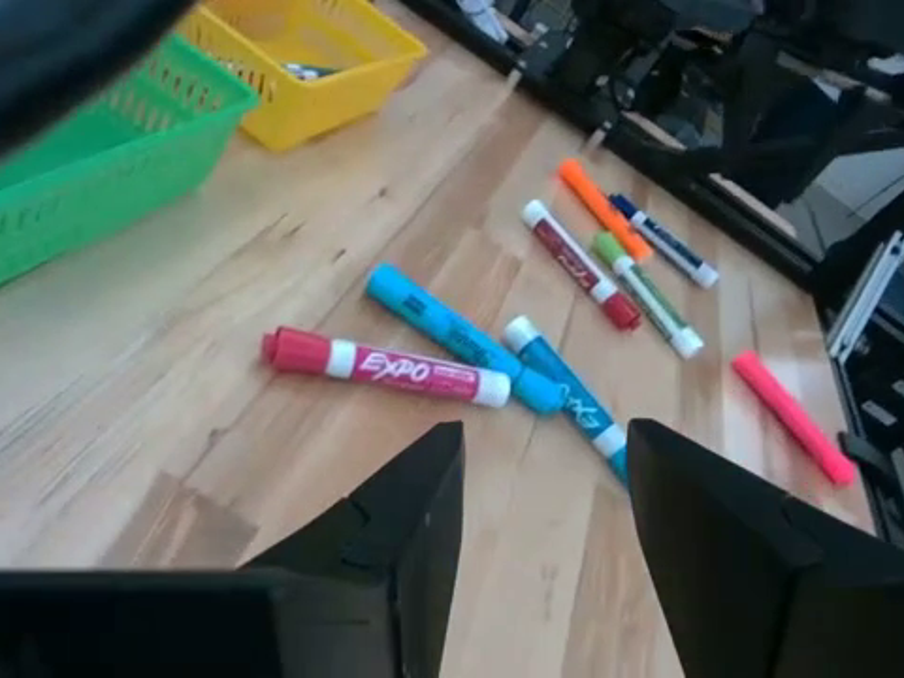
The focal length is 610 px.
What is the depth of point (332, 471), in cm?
25.0
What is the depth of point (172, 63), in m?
0.290
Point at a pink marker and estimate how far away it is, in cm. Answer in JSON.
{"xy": [300, 351], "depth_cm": 26.4}
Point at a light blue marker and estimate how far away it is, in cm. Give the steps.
Pixel: (447, 328)
Edges: (371, 274), (560, 408)
Size in the image = sqrt((560 - 371)^2 + (408 - 274)^2) = 232 px
Real size ≈ 12.3 cm
Distance = focal length * real size / size in the image = 610 * 12.3 / 232 = 32.3 cm
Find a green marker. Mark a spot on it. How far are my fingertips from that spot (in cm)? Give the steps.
Where the fingertips would meet: pixel (552, 451), depth ≈ 11.0 cm
Green marker: pixel (677, 332), depth ≈ 45.0 cm
Forward = object depth - fingertip depth = 45.0 - 11.0 = 34.0 cm
Right of the fingertips ≈ 12.4 cm
Down from the fingertips ≈ -2.8 cm
Distance = sqrt(forward^2 + right^2 + down^2) = sqrt(34.0^2 + 12.4^2 + (-2.8)^2) = 36.3 cm
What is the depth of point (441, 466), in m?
0.084
